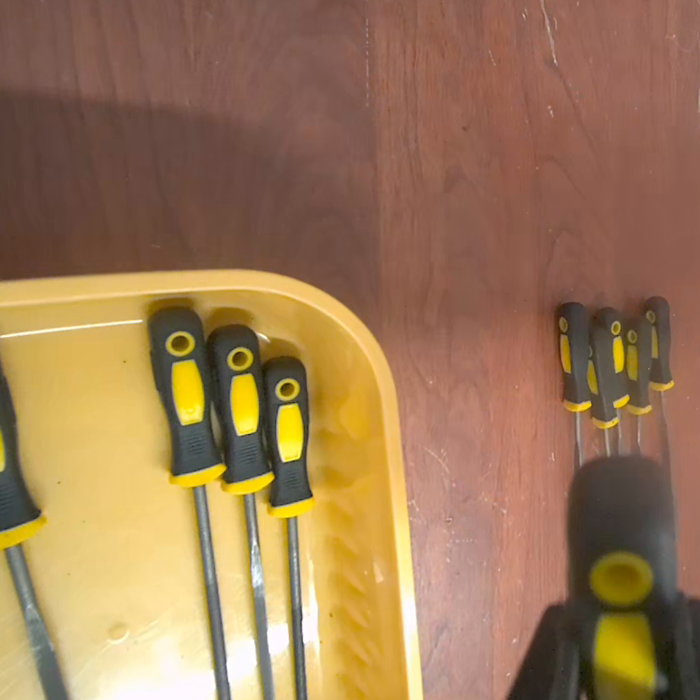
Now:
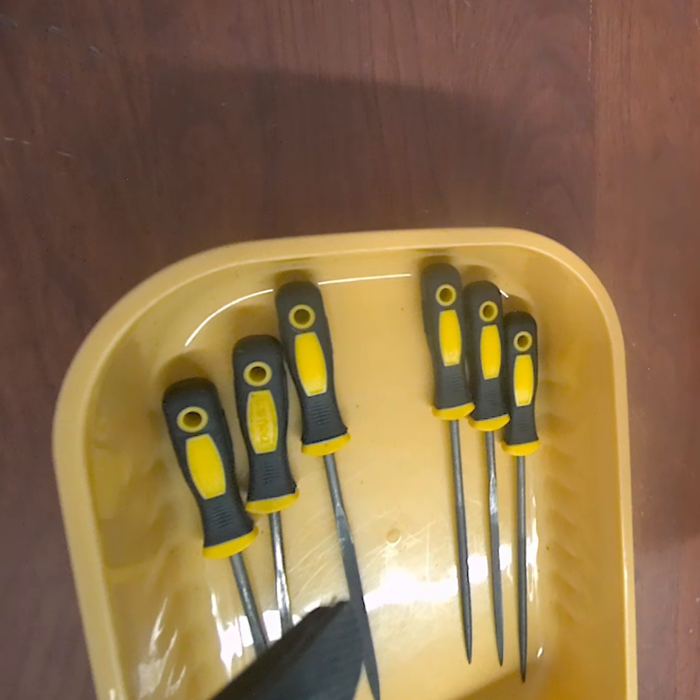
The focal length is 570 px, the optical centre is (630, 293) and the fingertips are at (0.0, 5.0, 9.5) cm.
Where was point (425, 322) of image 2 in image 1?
[156, 375]
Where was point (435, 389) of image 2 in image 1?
[172, 452]
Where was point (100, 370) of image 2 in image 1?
out of view
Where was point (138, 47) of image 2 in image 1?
out of view
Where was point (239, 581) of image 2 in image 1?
out of view
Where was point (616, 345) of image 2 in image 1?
[387, 399]
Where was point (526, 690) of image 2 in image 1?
out of view
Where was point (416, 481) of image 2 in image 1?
[149, 562]
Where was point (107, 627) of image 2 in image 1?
out of view
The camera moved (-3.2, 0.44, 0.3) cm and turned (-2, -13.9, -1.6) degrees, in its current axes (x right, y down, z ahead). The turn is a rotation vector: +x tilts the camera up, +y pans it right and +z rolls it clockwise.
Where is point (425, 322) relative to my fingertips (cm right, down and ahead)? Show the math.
Match in image 1: (156, 375)
Lens distortion: small
Without the rotation = (156, 375) rotated by (2, 13.9, 1.6) degrees = (354, 335)
Parallax in x = 354 - 425 = -71 px
Pixels from centre = 354 - 630 = -276 px
Depth = (focal length * move right - pixels from centre * move ahead) / parallax = (570 * (-3.2) - (-276) * 0.3) / (-71) = (-1824 - (-82.8)) / (-71) = -1741.2 / (-71) = 24.5 cm
Right of the camera = (x - centre x) * depth / focal length = (425 - 630) * 24.5 / 570 = -8.8 cm
Down from the camera = (y - centre y) * depth / focal length = (322 - 293) * 24.5 / 570 = 1.2 cm
Offset = (right, down, depth) - fingertips = (-8.8, 1.2, 24.5) - (0.0, 5.0, 9.5) = (-8.8, -3.8, 15.0) cm
Between the fingers? no
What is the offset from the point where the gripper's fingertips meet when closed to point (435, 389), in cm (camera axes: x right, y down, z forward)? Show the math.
Match in image 1: (172, 452)
Lens distortion: small
Without the rotation = (172, 452) rotated by (2, 13.9, 1.6) degrees = (365, 401)
Parallax in x = 365 - 435 = -70 px
Pixels from centre = 365 - 630 = -265 px
Depth = (focal length * move right - pixels from centre * move ahead) / parallax = (570 * (-3.2) - (-265) * 0.3) / (-70) = (-1824 - (-79.5)) / (-70) = -1744.5 / (-70) = 24.9 cm
Right of the camera ≈ -8.5 cm
Down from the camera ≈ 3.9 cm
Offset = (right, down, depth) - fingertips = (-8.5, 3.9, 24.9) - (0.0, 5.0, 9.5) = (-8.5, -1.1, 15.4) cm
Between the fingers? no
